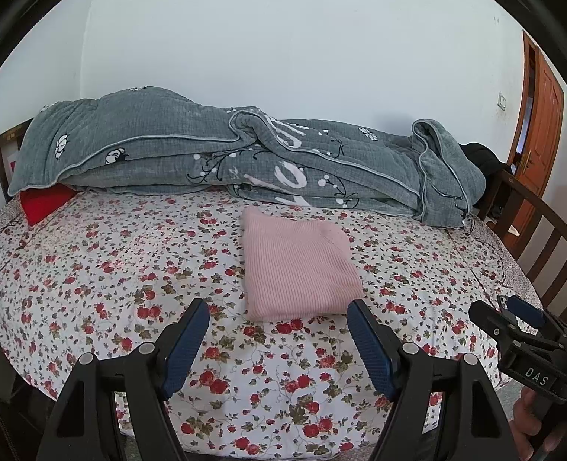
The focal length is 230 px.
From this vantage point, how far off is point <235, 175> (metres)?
0.596 metres
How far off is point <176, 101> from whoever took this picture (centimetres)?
57.6 centimetres
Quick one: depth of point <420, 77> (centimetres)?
72.8 centimetres
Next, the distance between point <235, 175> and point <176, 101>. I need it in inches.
13.0 inches
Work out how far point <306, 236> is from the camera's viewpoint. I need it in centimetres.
45.5 centimetres
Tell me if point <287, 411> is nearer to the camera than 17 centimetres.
no
